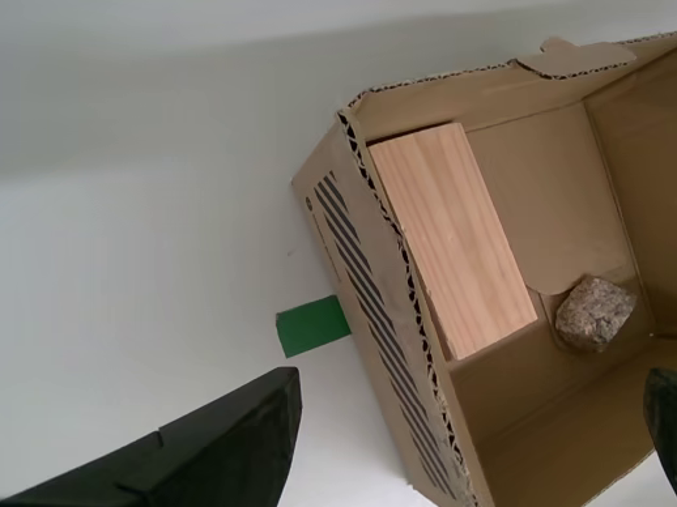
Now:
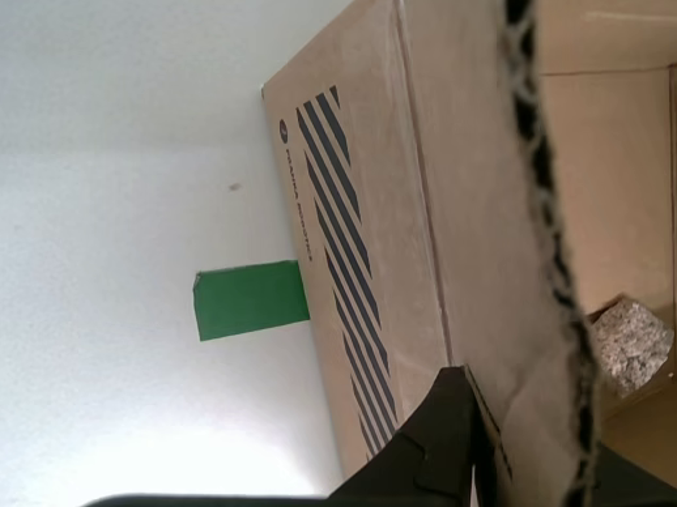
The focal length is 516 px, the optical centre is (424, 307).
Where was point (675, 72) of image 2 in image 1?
[587, 102]
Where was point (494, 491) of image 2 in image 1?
on the gripper
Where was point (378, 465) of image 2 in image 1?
on the gripper
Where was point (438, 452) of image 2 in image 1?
on the gripper
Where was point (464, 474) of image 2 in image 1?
on the gripper
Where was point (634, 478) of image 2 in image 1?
on the gripper
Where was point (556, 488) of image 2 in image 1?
on the gripper
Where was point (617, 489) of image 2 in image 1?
on the gripper
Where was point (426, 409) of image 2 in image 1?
on the gripper
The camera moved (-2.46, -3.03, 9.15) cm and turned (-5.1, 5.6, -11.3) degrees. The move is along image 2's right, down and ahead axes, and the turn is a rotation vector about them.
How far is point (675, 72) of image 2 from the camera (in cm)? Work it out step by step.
In image 1: (587, 102)
Lens distortion: small
Corrected for the turn = (587, 102) rotated by (5.1, -5.6, 11.3) degrees = (580, 86)
Shift in x = 580 - 675 = -95 px
Pixels from centre = 580 - 424 = 156 px
Depth = (focal length × move right - pixels from centre × move ahead) / shift = (516 × (-2.46) - 156 × 9.15) / (-95) = (-1269.36 - 1427.4) / (-95) = -2696.76 / (-95) = 28.4 cm
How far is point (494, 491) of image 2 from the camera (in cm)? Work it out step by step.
In image 1: it moves with the camera, so can't triangulate
Estimated depth ≈ 8.6 cm
